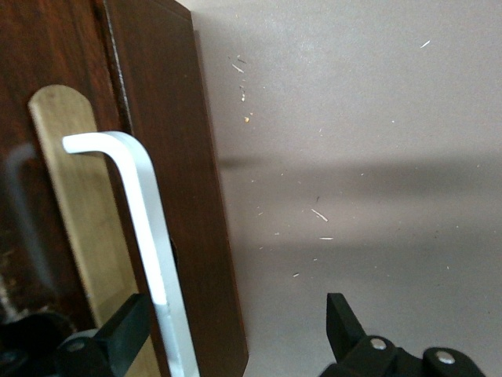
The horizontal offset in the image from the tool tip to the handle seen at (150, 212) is 33 mm left.
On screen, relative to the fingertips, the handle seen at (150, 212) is higher.
